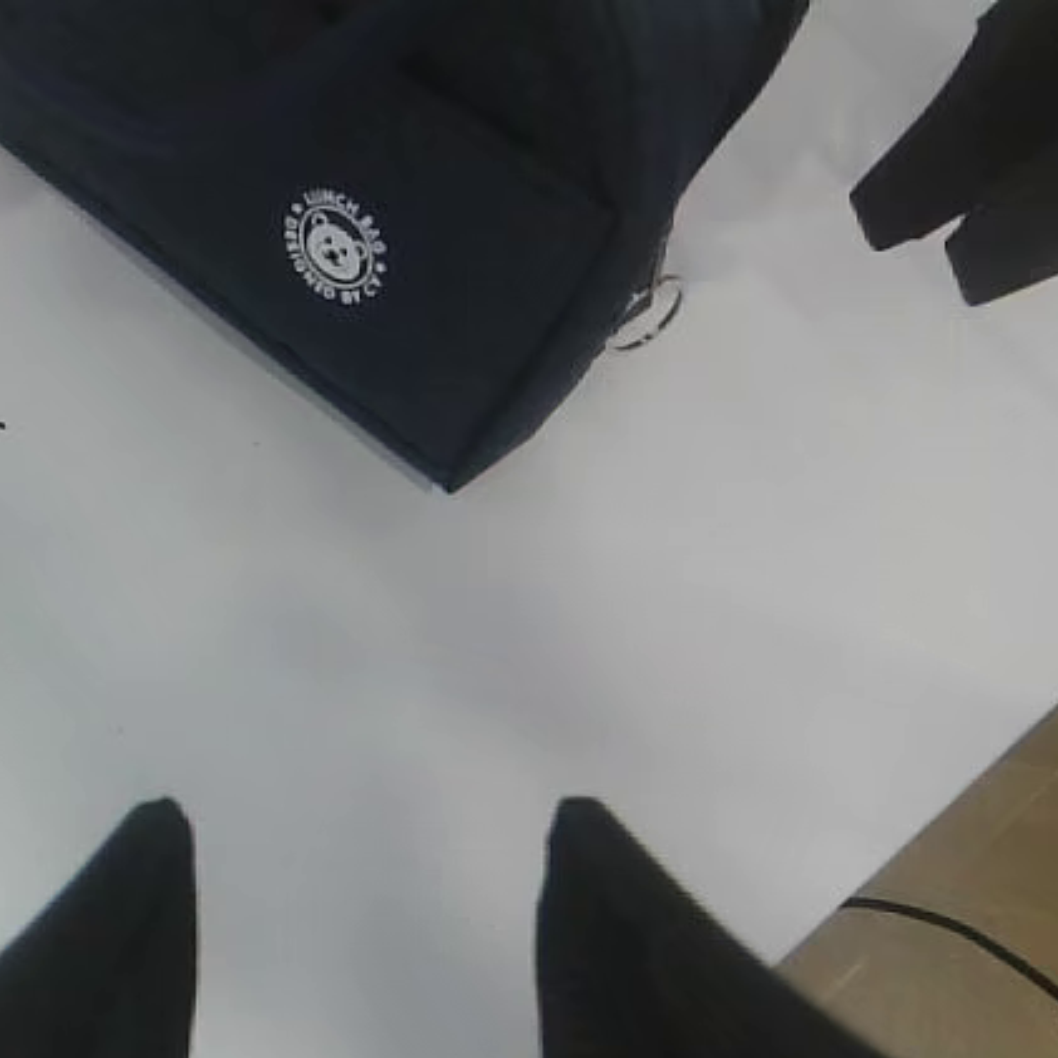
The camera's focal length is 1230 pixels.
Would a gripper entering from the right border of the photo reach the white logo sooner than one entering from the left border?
No.
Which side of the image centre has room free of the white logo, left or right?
Right.
